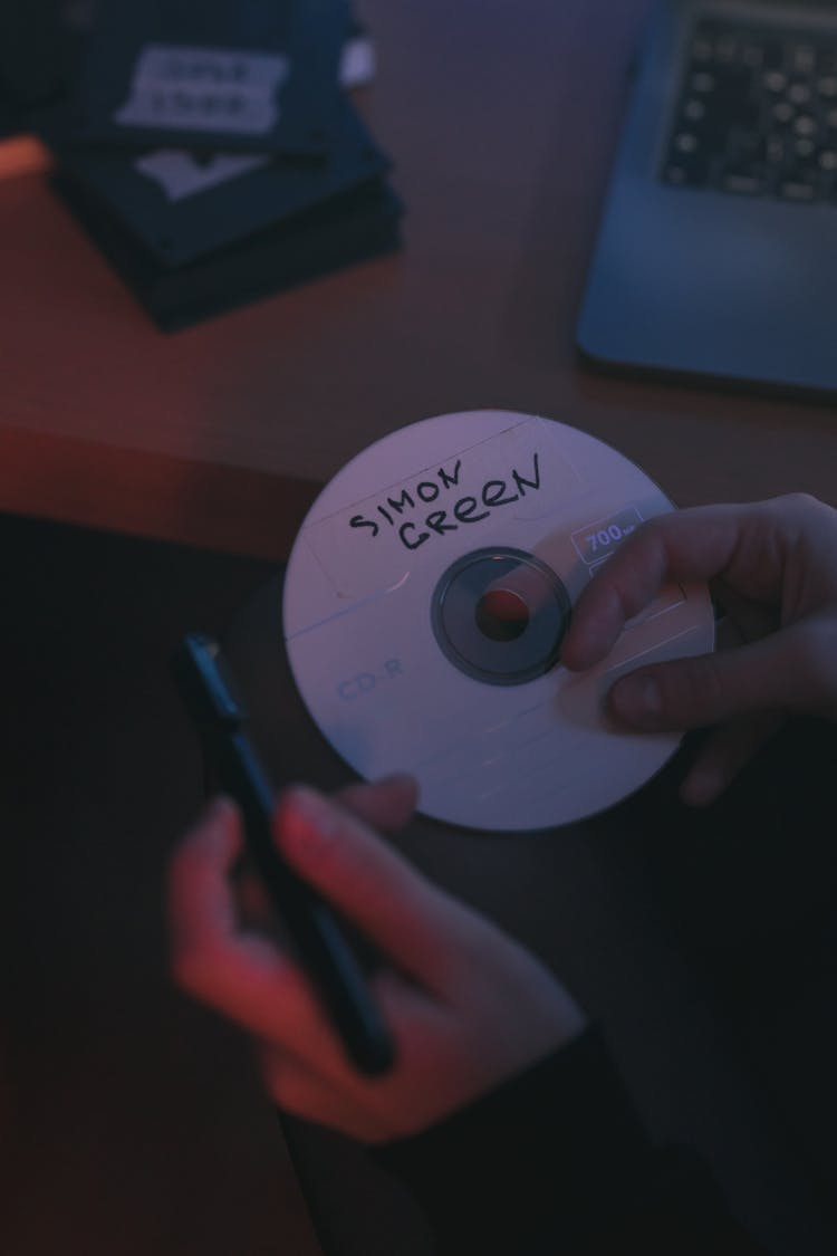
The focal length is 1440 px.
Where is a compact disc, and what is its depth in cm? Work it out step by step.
Location: (478, 619)
Endpoints: (425, 422), (535, 825)
Span in pixels = √((535 - 425)² + (825 - 422)²) = 418 px
Real span ≈ 12.1 cm
Distance = focal length × real span / span in pixels = 1440 × 12.1 / 418 = 41.7 cm
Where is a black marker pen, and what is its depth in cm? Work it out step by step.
Location: (270, 863)
Endpoints: (183, 641), (379, 1071)
Span in pixels = √((379 - 183)² + (1071 - 641)²) = 473 px
Real span ≈ 11.7 cm
Distance = focal length × real span / span in pixels = 1440 × 11.7 / 473 = 35.6 cm
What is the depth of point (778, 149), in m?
0.475
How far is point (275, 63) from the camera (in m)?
0.487
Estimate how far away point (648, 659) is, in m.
0.419
